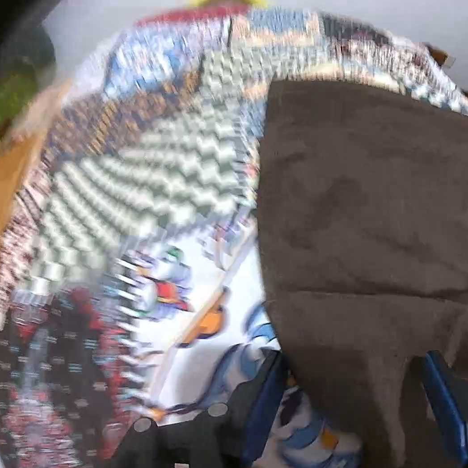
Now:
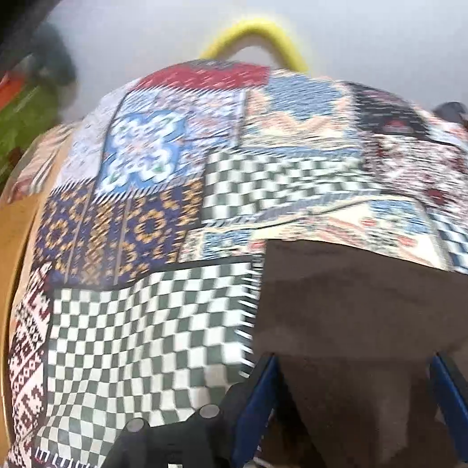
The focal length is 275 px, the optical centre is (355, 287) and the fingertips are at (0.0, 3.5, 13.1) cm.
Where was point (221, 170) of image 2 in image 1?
[217, 61]
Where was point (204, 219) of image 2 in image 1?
[203, 93]
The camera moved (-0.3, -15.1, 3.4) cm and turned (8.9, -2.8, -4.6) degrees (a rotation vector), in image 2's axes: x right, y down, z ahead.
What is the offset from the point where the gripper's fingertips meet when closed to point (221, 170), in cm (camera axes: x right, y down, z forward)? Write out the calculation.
In image 1: (217, 61)
Lens distortion: too large to triangulate
Depth by eye ~ 26.5 cm
Right of the camera ~ -15.1 cm
Down from the camera ~ -13.3 cm
Offset = (right, down, depth) - fingertips = (-15.1, -13.3, 26.5) - (0.0, 3.5, 13.1) = (-15.1, -16.8, 13.4) cm
Would the fingertips close on that exact spot? no
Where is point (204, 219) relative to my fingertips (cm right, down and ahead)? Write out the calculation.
In image 1: (203, 93)
Lens distortion: too large to triangulate
Depth by eye ~ 25.5 cm
Right of the camera ~ -16.0 cm
Down from the camera ~ -7.3 cm
Offset = (right, down, depth) - fingertips = (-16.0, -7.3, 25.5) - (0.0, 3.5, 13.1) = (-16.0, -10.8, 12.4) cm
Would the fingertips close on that exact spot? no
